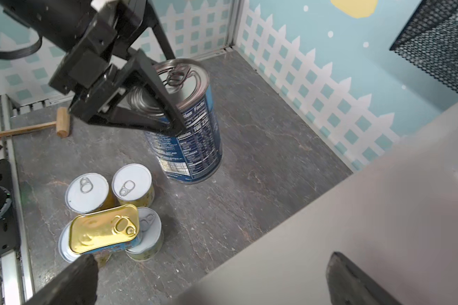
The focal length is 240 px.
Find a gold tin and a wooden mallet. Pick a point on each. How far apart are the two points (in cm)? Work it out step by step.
Gold tin: pixel (109, 227), depth ≈ 36.2 cm
Wooden mallet: pixel (62, 123), depth ≈ 56.7 cm
Gap across the image ≈ 26.0 cm
Depth gap = 56.7 − 36.2 = 20.5 cm
Total distance = √(gap across the image² + depth gap²) = √(26.0² + 20.5²) = 33.1 cm
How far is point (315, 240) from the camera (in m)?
0.143
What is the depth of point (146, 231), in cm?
41.1
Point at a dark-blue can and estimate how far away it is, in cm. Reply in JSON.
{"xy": [188, 155], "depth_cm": 24.7}
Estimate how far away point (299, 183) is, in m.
0.570
